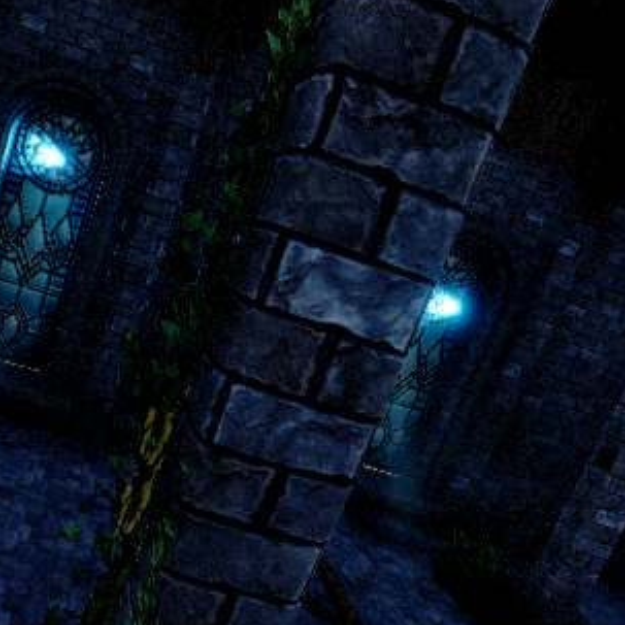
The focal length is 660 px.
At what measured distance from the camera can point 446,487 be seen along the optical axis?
11.1 meters

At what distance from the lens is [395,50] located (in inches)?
66.7

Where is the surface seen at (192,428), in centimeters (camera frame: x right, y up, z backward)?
(-34, -33, -184)

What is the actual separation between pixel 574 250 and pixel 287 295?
9.91m

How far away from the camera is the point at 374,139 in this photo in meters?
1.71

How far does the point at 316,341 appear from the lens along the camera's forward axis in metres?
1.76

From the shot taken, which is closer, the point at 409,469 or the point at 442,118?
the point at 442,118

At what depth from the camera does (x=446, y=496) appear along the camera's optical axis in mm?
11025

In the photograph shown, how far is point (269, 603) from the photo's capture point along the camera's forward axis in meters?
1.86

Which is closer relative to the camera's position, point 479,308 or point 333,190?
point 333,190

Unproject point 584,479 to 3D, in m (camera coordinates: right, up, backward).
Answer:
(3.21, -2.08, -8.68)

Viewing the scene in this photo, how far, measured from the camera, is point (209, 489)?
175 cm

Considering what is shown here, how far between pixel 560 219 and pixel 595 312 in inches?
62.8

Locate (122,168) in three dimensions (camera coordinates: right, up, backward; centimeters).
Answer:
(-249, 186, -849)

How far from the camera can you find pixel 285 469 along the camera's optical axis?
1.79 metres

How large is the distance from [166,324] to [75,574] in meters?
5.15

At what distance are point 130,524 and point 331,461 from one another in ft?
1.99

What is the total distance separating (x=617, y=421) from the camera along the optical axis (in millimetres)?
8594

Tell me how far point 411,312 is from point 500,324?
907cm

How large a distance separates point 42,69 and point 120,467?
7.72 meters
